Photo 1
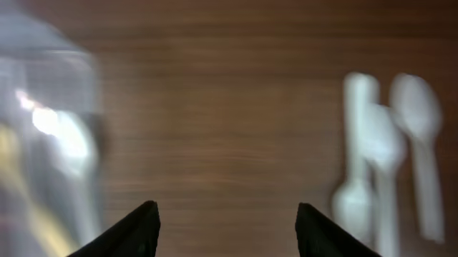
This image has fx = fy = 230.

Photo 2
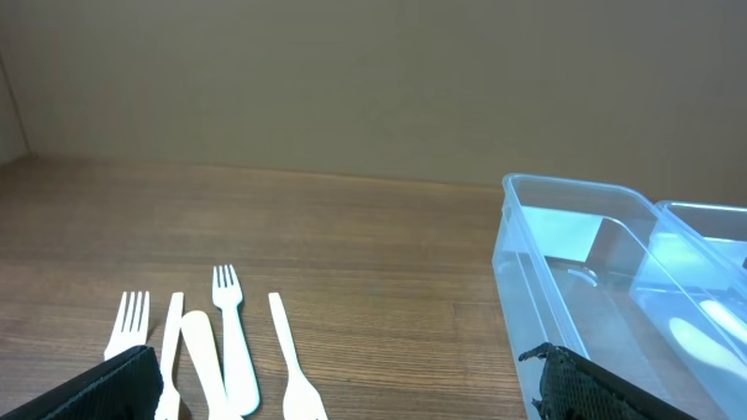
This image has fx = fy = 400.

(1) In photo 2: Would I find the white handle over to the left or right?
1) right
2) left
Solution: 2
